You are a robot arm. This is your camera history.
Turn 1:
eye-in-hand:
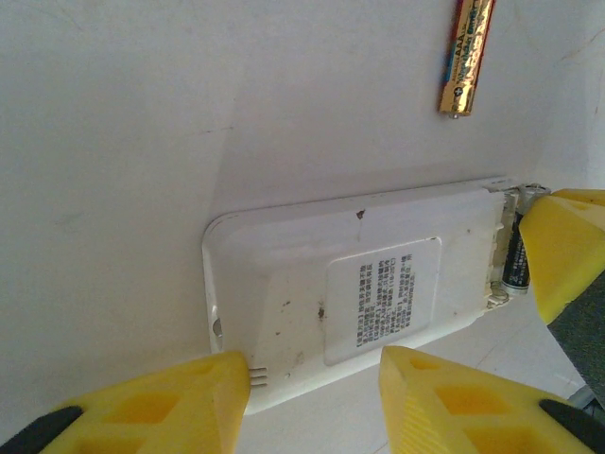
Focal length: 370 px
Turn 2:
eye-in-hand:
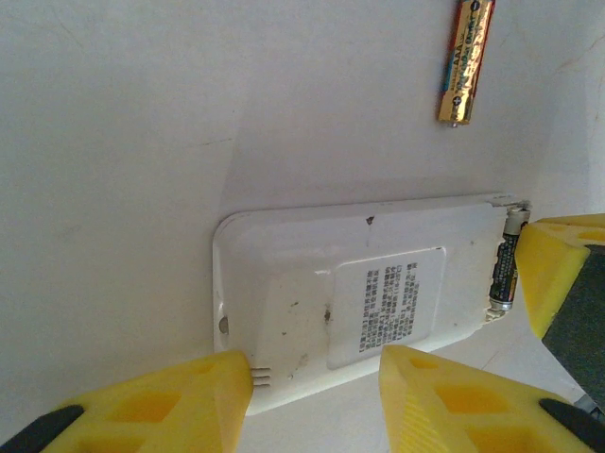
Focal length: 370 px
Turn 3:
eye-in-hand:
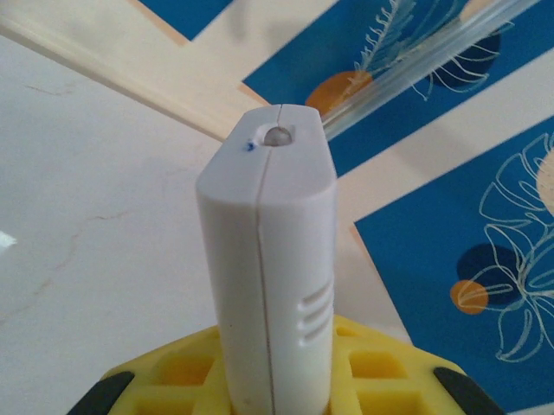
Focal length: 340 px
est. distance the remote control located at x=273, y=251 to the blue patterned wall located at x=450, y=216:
711 millimetres
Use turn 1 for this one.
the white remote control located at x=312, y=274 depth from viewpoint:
90 millimetres
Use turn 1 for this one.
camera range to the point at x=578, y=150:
176 millimetres
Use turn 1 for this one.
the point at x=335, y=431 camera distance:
137 millimetres
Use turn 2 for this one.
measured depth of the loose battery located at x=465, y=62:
112 millimetres
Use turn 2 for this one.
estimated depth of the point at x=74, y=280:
79 millimetres
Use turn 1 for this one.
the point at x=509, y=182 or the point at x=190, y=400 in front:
The point at x=190, y=400
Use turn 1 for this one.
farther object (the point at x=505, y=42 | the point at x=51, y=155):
The point at x=505, y=42
